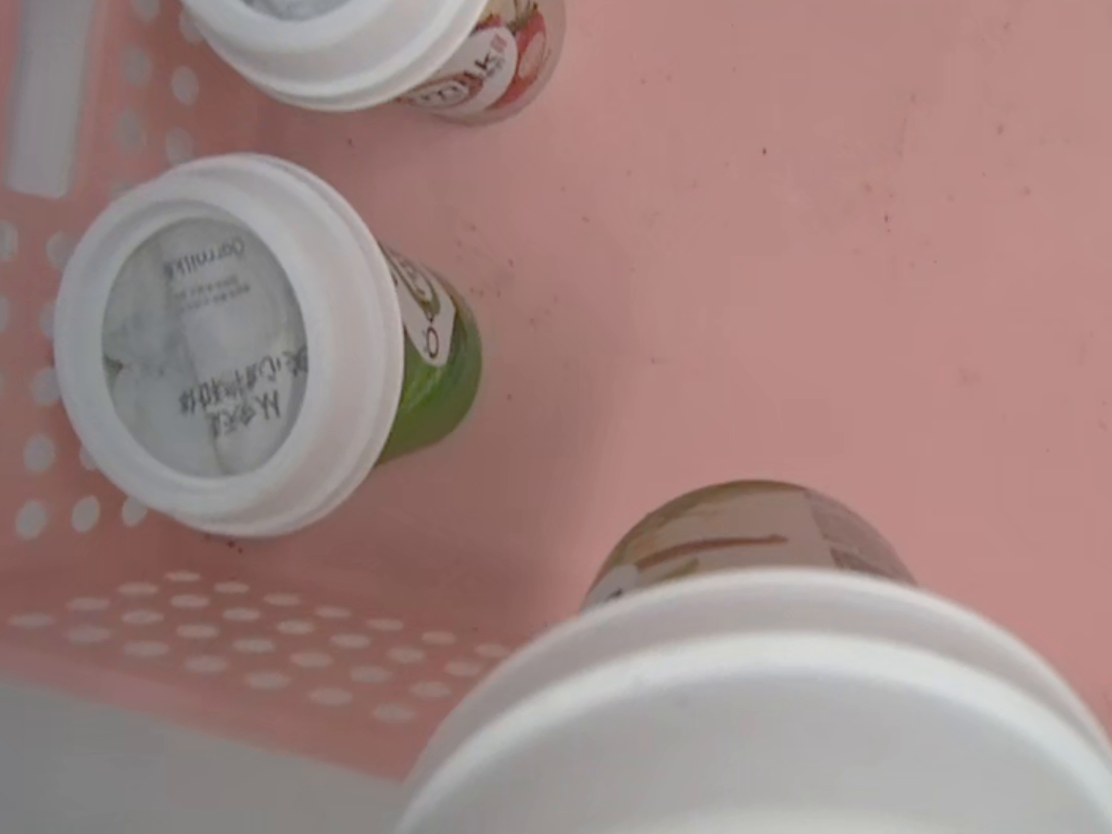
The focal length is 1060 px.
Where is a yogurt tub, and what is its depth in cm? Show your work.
Pixel: (267, 353)
Edges: (90, 227), (378, 463)
Size in pixels = sqrt((378 - 90)^2 + (463 - 227)^2) = 372 px
True size ≈ 7.4 cm
Depth = focal length * true size / size in pixels = 1060 * 7.4 / 372 = 21.1 cm
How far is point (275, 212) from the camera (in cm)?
20.9
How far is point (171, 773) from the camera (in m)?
0.310
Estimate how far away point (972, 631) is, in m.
0.079
